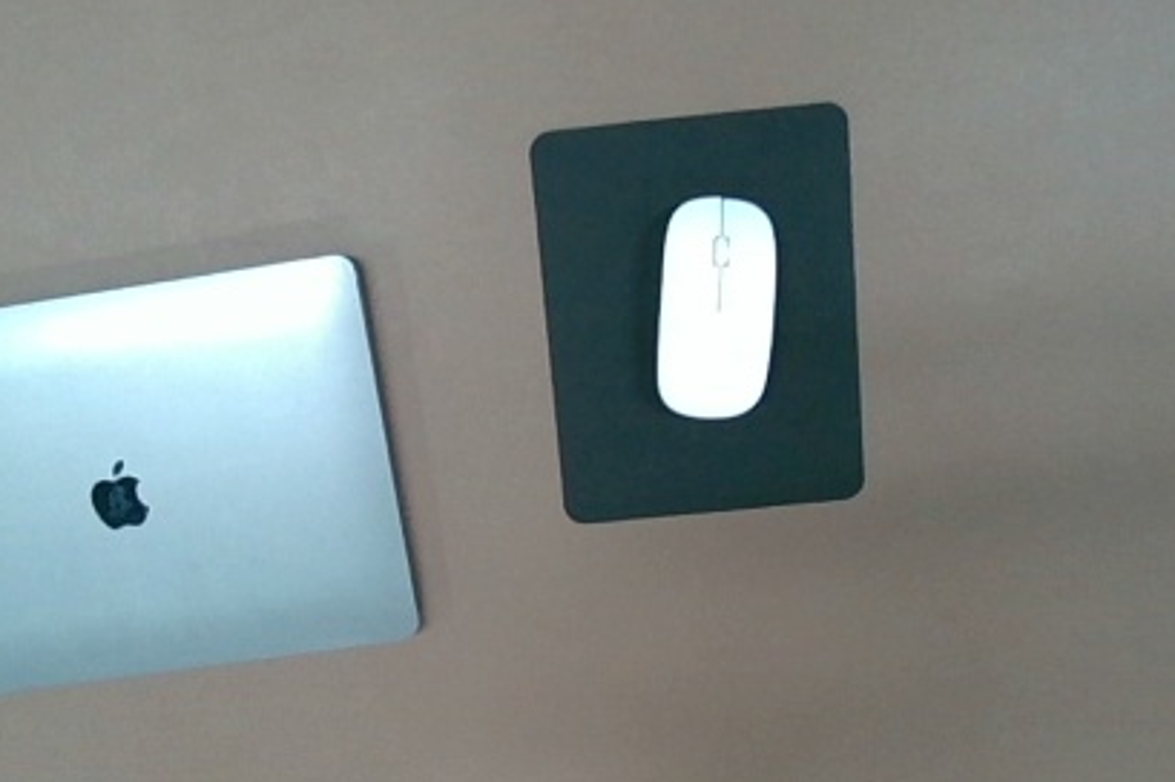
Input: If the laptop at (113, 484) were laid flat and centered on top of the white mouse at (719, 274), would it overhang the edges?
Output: yes
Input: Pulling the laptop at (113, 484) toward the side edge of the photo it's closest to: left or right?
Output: left
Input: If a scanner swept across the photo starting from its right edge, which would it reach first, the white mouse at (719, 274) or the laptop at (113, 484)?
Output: the white mouse
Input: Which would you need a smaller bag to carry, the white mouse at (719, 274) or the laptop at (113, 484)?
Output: the white mouse
